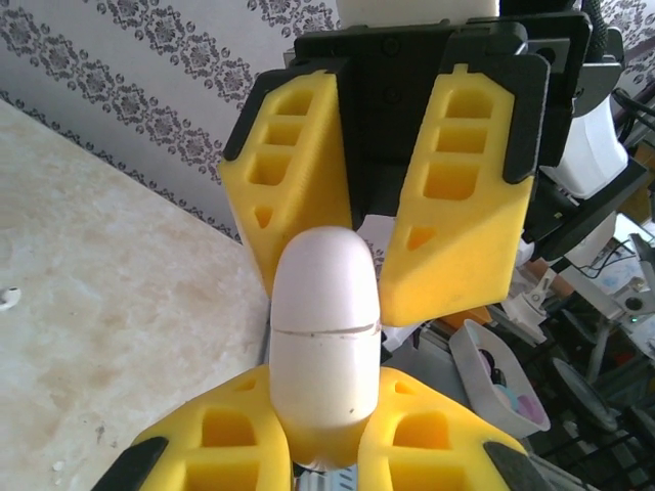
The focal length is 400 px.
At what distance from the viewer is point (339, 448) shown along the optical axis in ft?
0.227

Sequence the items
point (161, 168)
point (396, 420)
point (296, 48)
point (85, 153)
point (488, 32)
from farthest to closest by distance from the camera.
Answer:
1. point (161, 168)
2. point (85, 153)
3. point (296, 48)
4. point (488, 32)
5. point (396, 420)

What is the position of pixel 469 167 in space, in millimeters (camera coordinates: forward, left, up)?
(88, -33, 18)

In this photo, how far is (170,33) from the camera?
599 mm

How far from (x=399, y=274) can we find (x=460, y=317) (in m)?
0.942

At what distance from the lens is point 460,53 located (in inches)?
4.21

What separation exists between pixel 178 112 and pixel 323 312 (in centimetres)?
67.5

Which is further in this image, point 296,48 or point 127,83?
point 127,83

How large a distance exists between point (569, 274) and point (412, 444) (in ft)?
2.468

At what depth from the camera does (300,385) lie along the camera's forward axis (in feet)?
0.222

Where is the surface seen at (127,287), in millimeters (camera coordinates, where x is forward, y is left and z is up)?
(476, 230, -47)

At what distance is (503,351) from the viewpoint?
2.935ft

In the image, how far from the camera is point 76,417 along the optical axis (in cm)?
34.2

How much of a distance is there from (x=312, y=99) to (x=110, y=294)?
42.8cm

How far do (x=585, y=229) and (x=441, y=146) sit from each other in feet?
1.301

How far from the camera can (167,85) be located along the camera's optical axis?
2.090 ft

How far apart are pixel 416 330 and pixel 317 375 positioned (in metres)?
0.797

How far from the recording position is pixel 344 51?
0.131m

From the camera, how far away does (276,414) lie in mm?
70

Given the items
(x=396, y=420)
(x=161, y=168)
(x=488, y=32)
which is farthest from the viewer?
(x=161, y=168)

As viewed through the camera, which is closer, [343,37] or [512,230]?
[512,230]

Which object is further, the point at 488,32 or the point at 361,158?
the point at 361,158

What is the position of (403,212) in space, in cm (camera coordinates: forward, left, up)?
(8.6, -1.8, 0.8)
